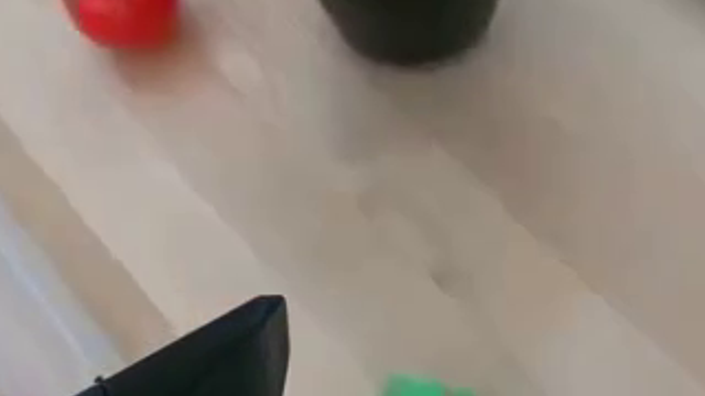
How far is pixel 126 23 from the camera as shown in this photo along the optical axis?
339mm

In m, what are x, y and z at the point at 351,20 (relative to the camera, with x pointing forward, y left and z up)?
(0.310, 0.000, 0.076)

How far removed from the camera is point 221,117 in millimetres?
350

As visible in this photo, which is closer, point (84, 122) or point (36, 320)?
point (36, 320)

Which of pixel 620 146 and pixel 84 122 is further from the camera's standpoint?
pixel 84 122

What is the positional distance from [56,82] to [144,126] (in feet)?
0.181

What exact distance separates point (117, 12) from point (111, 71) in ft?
0.138

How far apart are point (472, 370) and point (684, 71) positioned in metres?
0.172

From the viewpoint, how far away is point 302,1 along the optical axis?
36.7 centimetres

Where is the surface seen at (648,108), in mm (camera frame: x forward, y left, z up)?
(317, -137, 41)

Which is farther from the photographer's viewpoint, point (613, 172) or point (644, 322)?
point (613, 172)

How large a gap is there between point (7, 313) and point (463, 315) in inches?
7.81

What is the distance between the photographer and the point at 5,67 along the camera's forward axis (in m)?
0.379

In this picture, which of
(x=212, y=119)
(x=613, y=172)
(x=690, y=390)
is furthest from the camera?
(x=212, y=119)

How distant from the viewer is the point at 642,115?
0.316 meters

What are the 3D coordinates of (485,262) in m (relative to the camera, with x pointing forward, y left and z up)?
(0.303, -0.058, -0.028)

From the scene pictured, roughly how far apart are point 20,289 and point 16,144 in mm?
74

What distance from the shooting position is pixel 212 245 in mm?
326

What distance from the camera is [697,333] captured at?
0.911ft

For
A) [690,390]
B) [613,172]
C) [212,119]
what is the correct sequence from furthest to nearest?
1. [212,119]
2. [613,172]
3. [690,390]

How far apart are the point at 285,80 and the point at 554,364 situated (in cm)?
18.2

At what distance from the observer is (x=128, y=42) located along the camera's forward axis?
0.348m

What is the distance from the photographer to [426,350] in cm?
29.3
